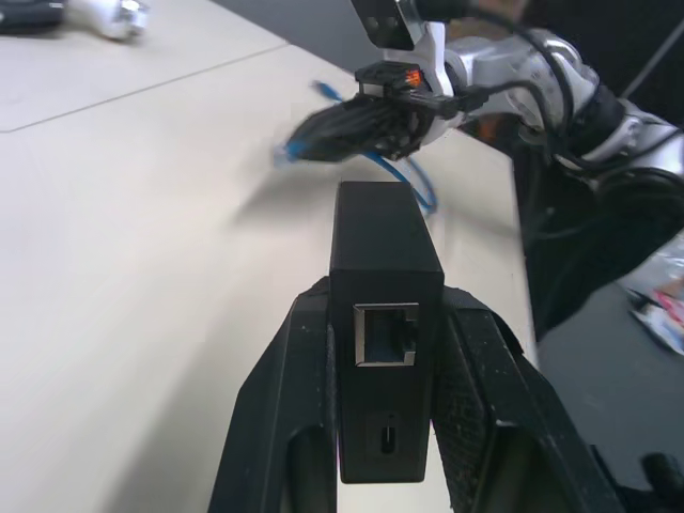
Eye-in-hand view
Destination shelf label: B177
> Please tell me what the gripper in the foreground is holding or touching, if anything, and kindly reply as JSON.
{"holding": "black rectangular device with a metal-framed port"}
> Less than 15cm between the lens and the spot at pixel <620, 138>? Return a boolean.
false
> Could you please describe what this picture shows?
A robot gripper holds a black device with a network-style port above a pale tabletop, while another robot arm with a dark gripper is near a blue cable in the background.
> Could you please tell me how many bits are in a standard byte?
Eight bits
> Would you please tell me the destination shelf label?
B177
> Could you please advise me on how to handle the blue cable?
Hold it gently near its end and avoid bending it sharply or pulling hard on it.
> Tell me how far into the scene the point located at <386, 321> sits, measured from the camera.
Around 7.6cm.
